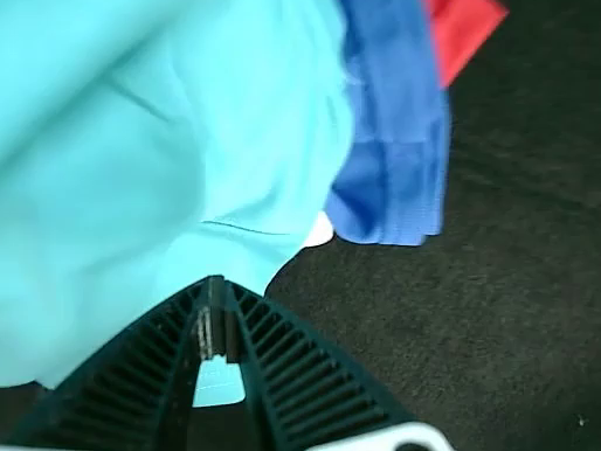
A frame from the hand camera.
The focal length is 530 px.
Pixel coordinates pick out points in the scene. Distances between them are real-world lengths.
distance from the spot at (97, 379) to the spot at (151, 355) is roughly 1.1 cm
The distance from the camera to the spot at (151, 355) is 9.8 cm.
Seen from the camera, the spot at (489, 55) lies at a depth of 21.2 cm.
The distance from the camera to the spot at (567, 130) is 22.3 cm.
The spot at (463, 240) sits 23.8 cm from the camera.
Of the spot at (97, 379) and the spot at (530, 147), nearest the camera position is the spot at (97, 379).
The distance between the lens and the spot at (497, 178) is 22.9 cm.
